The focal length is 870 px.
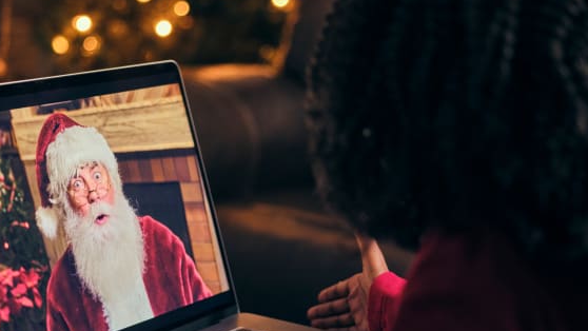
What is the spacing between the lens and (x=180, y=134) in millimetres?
883

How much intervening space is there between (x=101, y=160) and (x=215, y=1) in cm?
234

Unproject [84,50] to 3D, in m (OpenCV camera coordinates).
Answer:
(-0.73, -0.40, 3.04)

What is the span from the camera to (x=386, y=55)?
20.6 inches

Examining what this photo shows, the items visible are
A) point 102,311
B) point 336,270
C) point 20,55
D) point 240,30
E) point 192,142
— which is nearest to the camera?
point 102,311

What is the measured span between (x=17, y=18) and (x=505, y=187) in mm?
3564

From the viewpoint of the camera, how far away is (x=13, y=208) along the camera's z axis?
0.72m

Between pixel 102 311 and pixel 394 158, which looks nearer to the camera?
pixel 394 158

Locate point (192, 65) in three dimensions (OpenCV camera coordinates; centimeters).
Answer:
(-36, -35, 312)

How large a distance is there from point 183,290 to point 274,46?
7.86 feet

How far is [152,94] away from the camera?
872mm

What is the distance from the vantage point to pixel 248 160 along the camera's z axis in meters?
1.67

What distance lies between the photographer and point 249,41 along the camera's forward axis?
123 inches

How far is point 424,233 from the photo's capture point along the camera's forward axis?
58 centimetres

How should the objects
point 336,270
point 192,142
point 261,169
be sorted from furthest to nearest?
point 261,169, point 336,270, point 192,142

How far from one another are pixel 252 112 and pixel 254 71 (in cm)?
22

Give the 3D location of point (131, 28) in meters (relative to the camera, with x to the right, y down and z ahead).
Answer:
(-0.57, -0.47, 3.05)

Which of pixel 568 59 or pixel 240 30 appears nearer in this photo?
pixel 568 59

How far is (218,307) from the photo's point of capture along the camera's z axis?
870 millimetres

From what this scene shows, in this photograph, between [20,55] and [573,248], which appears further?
[20,55]

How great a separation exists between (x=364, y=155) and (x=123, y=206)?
31 centimetres

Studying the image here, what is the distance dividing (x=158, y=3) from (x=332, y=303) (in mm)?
2314

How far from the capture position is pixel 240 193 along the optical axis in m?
1.66
